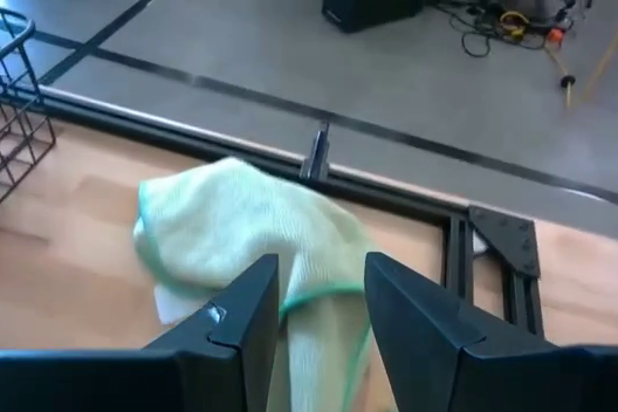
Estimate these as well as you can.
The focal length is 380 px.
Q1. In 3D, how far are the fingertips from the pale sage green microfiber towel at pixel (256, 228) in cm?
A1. 14.8 centimeters

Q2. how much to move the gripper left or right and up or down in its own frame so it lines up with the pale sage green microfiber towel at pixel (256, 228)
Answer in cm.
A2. 3.6 centimeters left, 4.5 centimeters down

